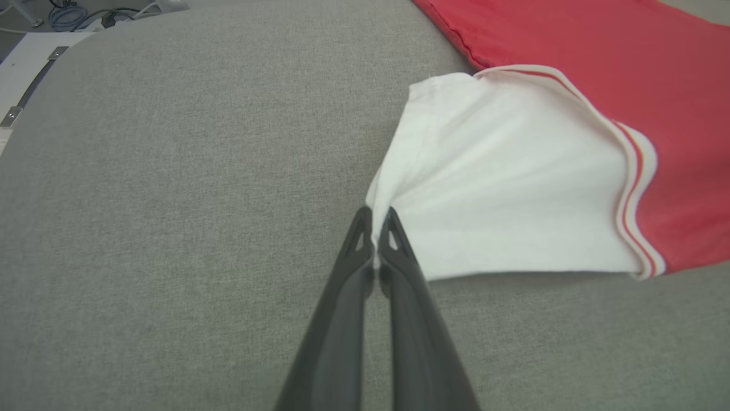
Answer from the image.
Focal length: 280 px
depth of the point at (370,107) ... 215 millimetres
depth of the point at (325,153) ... 197 millimetres
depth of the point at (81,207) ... 182 millimetres
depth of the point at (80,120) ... 215 millimetres
